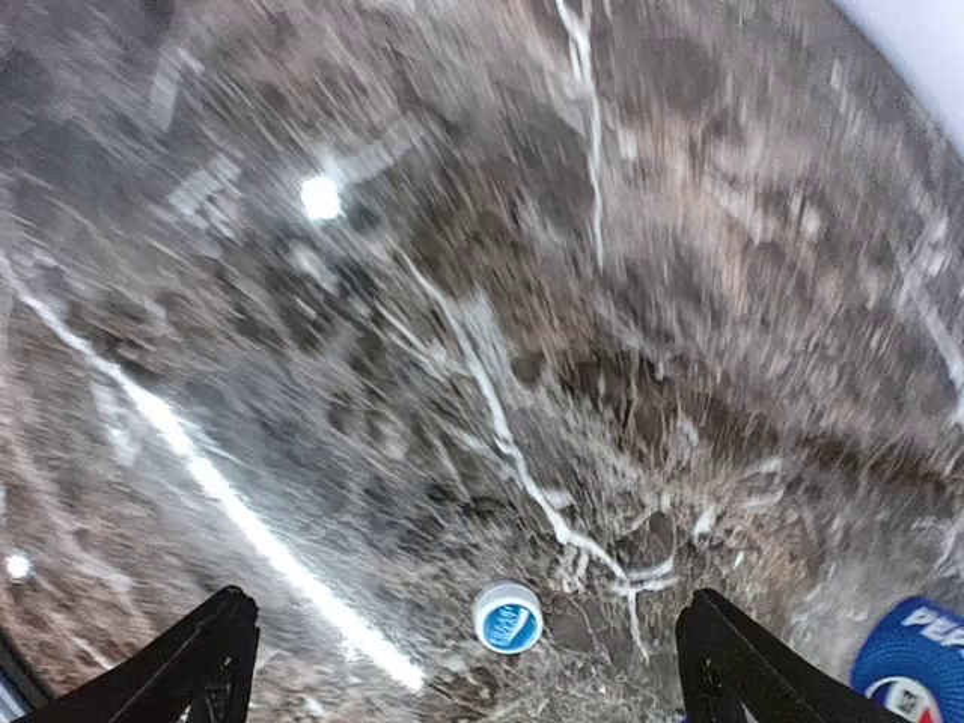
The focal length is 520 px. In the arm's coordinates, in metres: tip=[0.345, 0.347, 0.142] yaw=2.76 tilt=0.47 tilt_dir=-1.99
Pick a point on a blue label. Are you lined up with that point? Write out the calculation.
Blue label: at (509, 628)
Where the gripper would land: (465, 495)
Gap right in the image ≈ 0.019 m
Gap up in the image ≈ -0.063 m
Image right, in the arm's axes = (cos(yaw), sin(yaw)) = (cos(2.76), sin(2.76)) = (-0.928, 0.372)
Image up, in the arm's axes = (-sin(yaw), cos(yaw)) = (-0.372, -0.928)
Move = gap right × image right + gap up × image up = 0.019 × (-0.928, 0.372) + (-0.063) × (-0.372, -0.928) = (0.006, 0.066) m
Goal = tip + move = (0.345, 0.347) + (0.006, 0.066) = (0.351, 0.413) m
Distance to move = √(0.006² + 0.066²) = 0.066 m
Lined up (within 0.02 m)? 0.066 ≥ 0.02, so no
